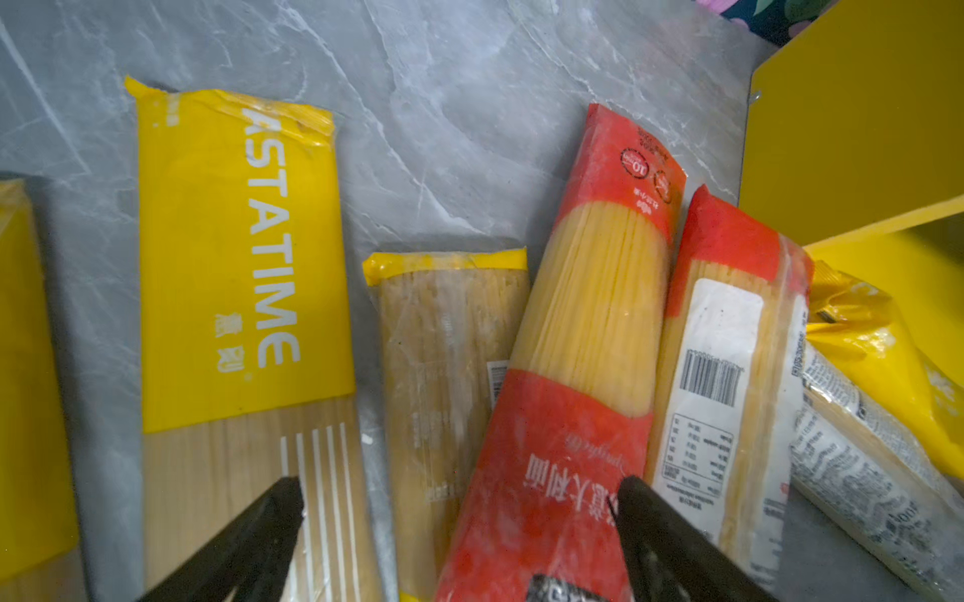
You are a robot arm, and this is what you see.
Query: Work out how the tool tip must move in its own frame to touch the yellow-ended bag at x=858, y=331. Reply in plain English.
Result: Shift 250 mm right, 20 mm down and 117 mm forward.
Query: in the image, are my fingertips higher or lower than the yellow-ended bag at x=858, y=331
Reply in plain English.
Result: The fingertips are lower in the image.
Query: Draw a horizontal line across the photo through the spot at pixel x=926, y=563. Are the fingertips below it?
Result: No.
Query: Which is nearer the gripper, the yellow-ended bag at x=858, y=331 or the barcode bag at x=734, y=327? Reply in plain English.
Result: The barcode bag is the nearer one.
